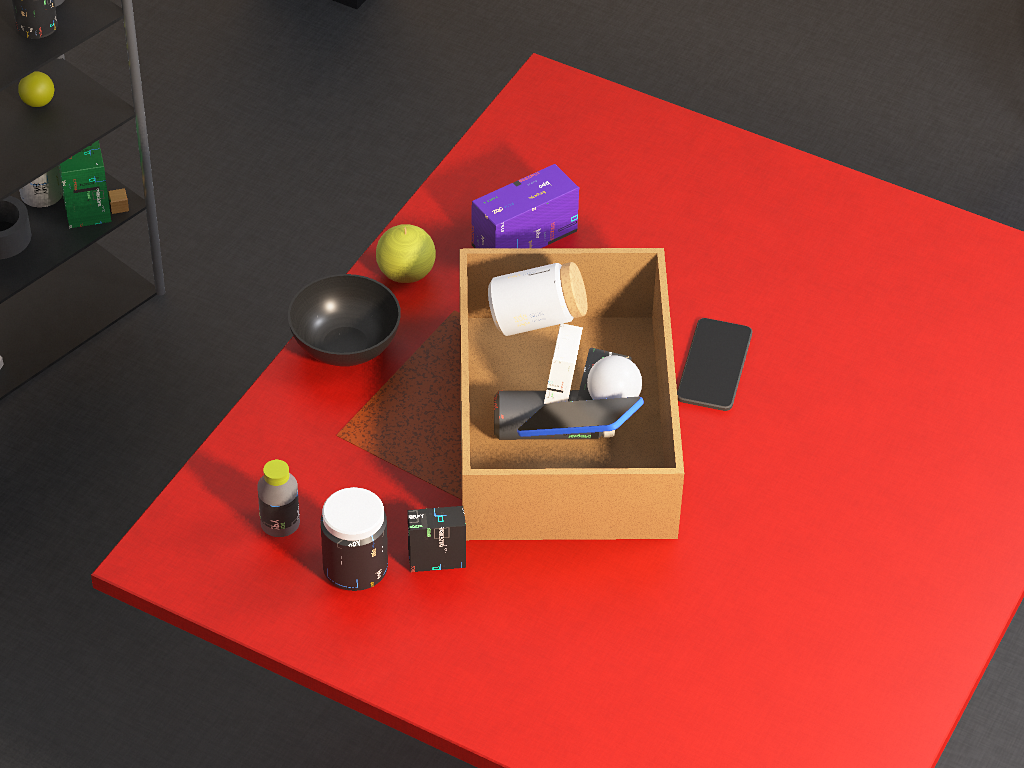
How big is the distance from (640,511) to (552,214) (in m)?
0.521

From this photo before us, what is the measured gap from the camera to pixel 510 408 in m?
3.181

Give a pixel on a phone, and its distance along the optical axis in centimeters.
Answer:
[714,364], 331.2 centimeters

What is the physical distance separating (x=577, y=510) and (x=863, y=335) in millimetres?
519

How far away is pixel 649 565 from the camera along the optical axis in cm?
309.6

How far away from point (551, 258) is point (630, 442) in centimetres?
26.1

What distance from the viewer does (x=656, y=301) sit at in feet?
10.842

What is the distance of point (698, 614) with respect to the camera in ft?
9.996

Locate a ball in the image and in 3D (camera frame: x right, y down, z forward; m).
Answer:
[614,378], at (0.124, -0.007, 3.126)

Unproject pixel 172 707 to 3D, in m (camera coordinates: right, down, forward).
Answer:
(-0.505, 0.481, 3.850)

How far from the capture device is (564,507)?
3.076 m

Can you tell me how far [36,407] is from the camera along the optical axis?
4255mm

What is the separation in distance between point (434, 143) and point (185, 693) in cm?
128.3

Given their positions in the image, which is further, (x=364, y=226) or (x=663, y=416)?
(x=364, y=226)

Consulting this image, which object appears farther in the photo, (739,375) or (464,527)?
(739,375)

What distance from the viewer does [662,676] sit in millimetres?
2984

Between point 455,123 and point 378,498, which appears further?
point 455,123

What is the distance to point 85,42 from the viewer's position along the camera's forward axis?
192.54 inches

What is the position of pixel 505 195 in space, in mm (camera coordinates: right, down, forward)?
(-9, -249, 3413)
